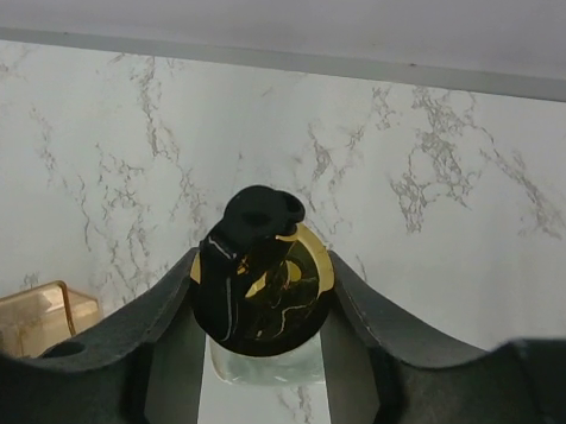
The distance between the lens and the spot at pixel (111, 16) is 16.9 inches.
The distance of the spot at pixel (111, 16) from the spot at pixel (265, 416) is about 14.9 inches.
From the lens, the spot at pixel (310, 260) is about 4.9 inches away.
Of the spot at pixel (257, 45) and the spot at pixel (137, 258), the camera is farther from the spot at pixel (257, 45).
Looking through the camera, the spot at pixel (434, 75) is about 16.6 inches away.
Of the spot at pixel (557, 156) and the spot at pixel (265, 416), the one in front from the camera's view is the spot at pixel (265, 416).
